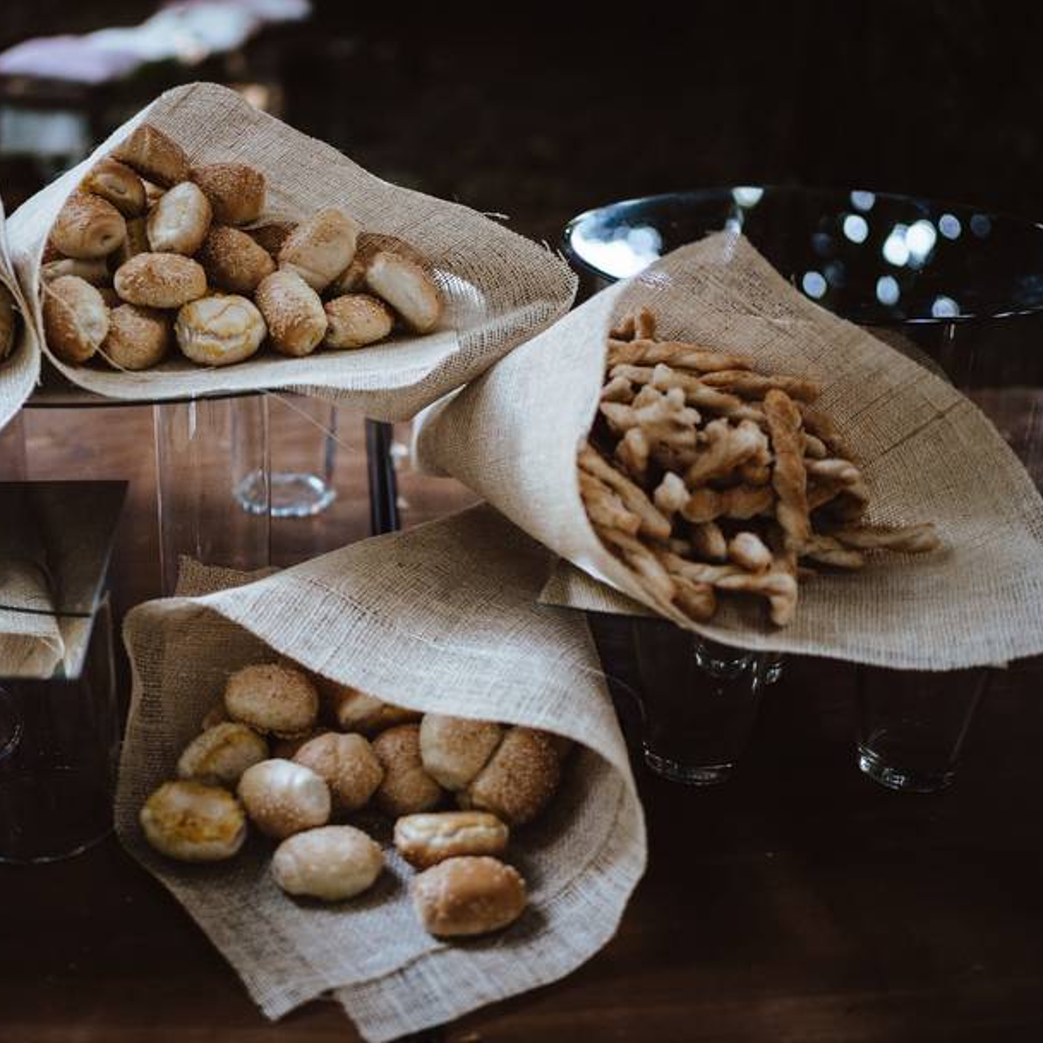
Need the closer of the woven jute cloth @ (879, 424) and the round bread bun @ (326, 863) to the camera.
round bread bun
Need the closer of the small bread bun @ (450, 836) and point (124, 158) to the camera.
small bread bun @ (450, 836)
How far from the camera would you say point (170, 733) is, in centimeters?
117.1
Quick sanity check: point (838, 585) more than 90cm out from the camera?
Yes
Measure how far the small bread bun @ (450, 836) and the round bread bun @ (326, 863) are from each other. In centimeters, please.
6.4
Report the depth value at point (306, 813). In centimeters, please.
110.2
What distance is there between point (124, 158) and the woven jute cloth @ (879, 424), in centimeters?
46.0
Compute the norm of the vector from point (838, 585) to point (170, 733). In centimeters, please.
36.5
